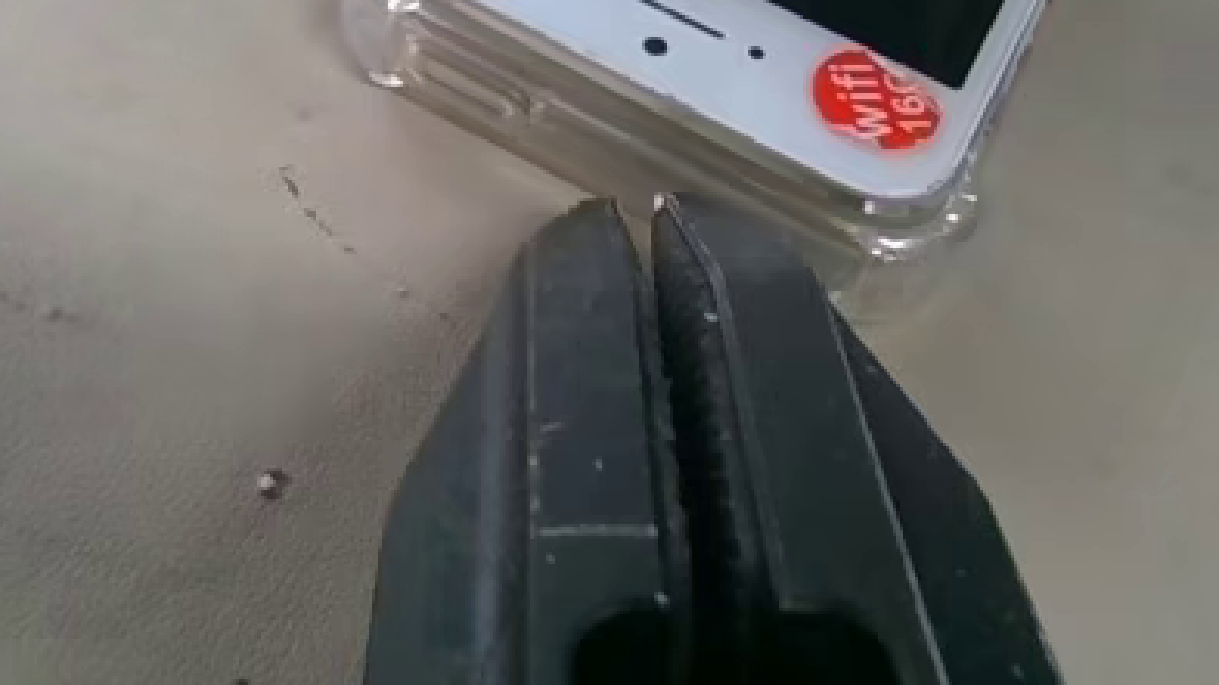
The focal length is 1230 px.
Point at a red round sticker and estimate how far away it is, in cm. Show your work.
Position in the image: (879, 106)
Edge pixels: (818, 68), (927, 138)
Span in pixels = √((927 − 818)² + (138 − 68)²) = 130 px
Real span ≈ 1.1 cm
Depth = focal length × real span / span in pixels = 1230 × 1.1 / 130 = 10.4 cm
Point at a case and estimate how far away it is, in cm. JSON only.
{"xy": [519, 91], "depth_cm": 10.9}
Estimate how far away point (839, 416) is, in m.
0.067
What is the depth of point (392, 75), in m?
0.114
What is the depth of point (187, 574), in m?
0.089
